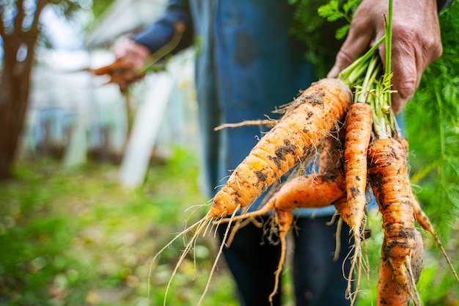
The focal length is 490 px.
| the spot at <314, 106> depth (from camera) | 482mm |
| the carrot at <356, 177> depth from viewpoint | 465mm |
| point-to-point distance the spot at <343, 59>–the spot at <314, 106> | 62mm |
| the spot at <284, 149> camera range | 478mm |
